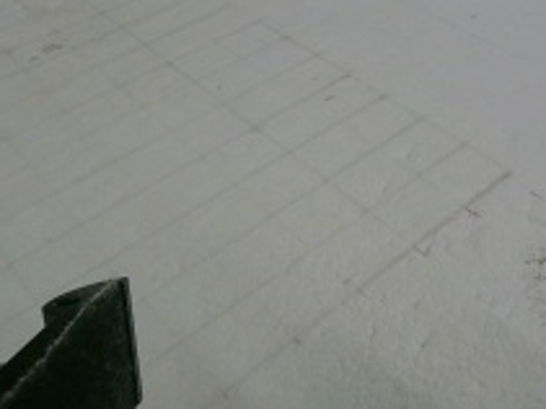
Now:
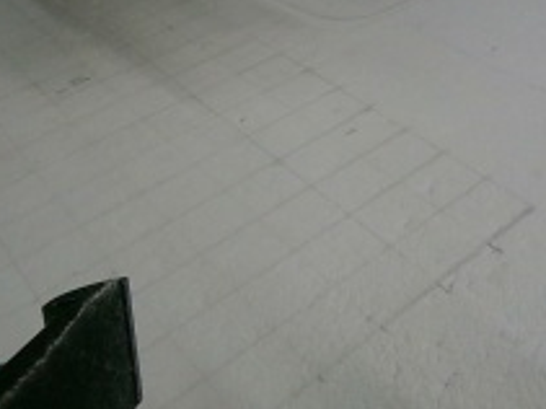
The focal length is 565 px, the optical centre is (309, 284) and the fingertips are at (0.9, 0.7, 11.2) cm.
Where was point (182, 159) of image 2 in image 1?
[158, 126]
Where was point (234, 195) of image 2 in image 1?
[211, 161]
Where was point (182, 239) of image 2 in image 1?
[158, 205]
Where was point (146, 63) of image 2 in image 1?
[120, 30]
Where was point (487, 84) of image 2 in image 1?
[467, 51]
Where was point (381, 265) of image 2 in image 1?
[359, 229]
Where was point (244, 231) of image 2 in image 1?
[221, 197]
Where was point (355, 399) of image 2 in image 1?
[331, 361]
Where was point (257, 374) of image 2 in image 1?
[233, 336]
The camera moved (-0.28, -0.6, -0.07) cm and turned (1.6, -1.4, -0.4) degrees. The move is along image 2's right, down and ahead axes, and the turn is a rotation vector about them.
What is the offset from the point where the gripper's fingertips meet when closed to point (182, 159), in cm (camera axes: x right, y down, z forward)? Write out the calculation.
Match in image 1: (158, 126)
Lens distortion: small
With the camera's turn undone = (158, 126) rotated by (-1.6, 1.4, 0.4) degrees = (175, 143)
Shift in y = 143 - 159 = -16 px
Pixels from centre = 143 - 284 = -141 px
Depth = (focal length * move down - pixels from centre * move ahead) / shift = (565 * (-0.6) - (-141) * (-0.07)) / (-16) = (-339 - 9.87) / (-16) = -348.87 / (-16) = 21.8 cm
Right of the camera = (x - centre x) * depth / focal length = (182 - 309) * 21.8 / 565 = -4.9 cm
Down from the camera = (y - centre y) * depth / focal length = (159 - 284) * 21.8 / 565 = -4.8 cm
Offset = (right, down, depth) - fingertips = (-4.9, -4.8, 21.8) - (0.9, 0.7, 11.2) = (-5.8, -5.5, 10.6) cm
Between the fingers? no
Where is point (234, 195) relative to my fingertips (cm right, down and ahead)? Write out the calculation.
Match in image 1: (211, 161)
Lens distortion: small
With the camera's turn undone = (211, 161) rotated by (-1.6, 1.4, 0.4) degrees = (226, 177)
Shift in y = 177 - 195 = -18 px
Pixels from centre = 177 - 284 = -107 px
Depth = (focal length * move down - pixels from centre * move ahead) / shift = (565 * (-0.6) - (-107) * (-0.07)) / (-18) = (-339 - 7.49) / (-18) = -346.49 / (-18) = 19.2 cm
Right of the camera = (x - centre x) * depth / focal length = (234 - 309) * 19.2 / 565 = -2.5 cm
Down from the camera = (y - centre y) * depth / focal length = (195 - 284) * 19.2 / 565 = -3.0 cm
Offset = (right, down, depth) - fingertips = (-2.5, -3.0, 19.2) - (0.9, 0.7, 11.2) = (-3.4, -3.7, 8.0) cm
Between the fingers? no
